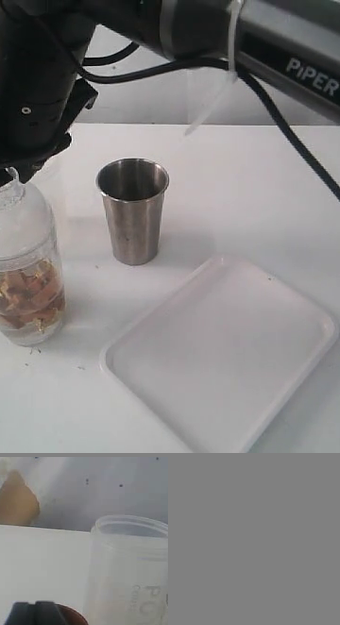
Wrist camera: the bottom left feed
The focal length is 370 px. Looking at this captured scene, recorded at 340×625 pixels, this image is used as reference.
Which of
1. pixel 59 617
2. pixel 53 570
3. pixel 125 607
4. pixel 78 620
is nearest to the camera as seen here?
pixel 59 617

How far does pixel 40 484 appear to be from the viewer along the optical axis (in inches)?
30.56

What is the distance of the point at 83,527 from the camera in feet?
2.715

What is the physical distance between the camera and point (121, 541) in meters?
0.414

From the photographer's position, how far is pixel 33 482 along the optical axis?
0.773 metres

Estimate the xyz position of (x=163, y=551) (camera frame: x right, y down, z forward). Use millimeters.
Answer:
(80, 10, 395)

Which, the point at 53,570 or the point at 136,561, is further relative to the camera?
the point at 53,570

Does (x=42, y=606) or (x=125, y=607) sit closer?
(x=42, y=606)

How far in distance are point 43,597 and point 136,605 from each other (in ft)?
0.539

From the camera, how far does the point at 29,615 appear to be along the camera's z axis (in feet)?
0.338

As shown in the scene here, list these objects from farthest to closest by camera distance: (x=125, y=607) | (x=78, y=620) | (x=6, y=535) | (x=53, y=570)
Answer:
(x=6, y=535) > (x=53, y=570) > (x=125, y=607) > (x=78, y=620)

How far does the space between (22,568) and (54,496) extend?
24.3 cm

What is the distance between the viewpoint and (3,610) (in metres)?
0.487

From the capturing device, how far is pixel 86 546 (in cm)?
71.0

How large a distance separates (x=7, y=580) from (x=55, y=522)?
0.285 meters

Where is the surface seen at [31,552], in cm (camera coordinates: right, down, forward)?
(-9.3, 2.2, 65.5)

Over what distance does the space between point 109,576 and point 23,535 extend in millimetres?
343

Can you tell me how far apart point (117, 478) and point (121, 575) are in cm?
42.1

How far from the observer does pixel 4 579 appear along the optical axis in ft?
1.829

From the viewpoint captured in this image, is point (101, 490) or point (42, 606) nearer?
point (42, 606)

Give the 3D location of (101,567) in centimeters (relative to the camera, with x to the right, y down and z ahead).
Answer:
(1.9, 2.9, 41.7)

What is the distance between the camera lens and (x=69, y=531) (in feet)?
2.522
